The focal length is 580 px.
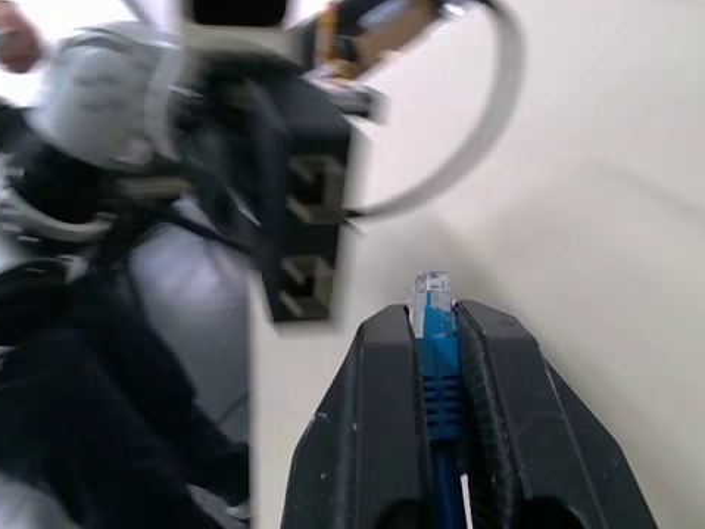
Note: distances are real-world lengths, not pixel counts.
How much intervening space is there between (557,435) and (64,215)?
293 mm

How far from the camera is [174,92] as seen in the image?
20.6 centimetres

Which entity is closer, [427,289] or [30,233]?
[427,289]

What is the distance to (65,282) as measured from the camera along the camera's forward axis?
1.008 feet

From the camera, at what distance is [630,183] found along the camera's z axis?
0.944 ft

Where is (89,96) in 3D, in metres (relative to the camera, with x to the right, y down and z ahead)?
(-0.117, -0.075, 0.261)

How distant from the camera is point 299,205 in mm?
146

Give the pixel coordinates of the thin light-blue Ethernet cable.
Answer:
[434, 360]

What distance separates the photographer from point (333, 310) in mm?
171

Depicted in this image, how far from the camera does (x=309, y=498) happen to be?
0.061 metres

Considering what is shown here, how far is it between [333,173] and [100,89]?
16.9 centimetres

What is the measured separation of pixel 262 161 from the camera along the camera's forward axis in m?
0.150

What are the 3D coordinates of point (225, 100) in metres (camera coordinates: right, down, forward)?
(-0.041, -0.053, 0.189)

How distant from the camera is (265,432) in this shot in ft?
0.964

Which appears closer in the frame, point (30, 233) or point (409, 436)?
point (409, 436)

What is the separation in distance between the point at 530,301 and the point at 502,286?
0.020 metres

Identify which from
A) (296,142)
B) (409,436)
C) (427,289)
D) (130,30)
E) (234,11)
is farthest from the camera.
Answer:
(130,30)
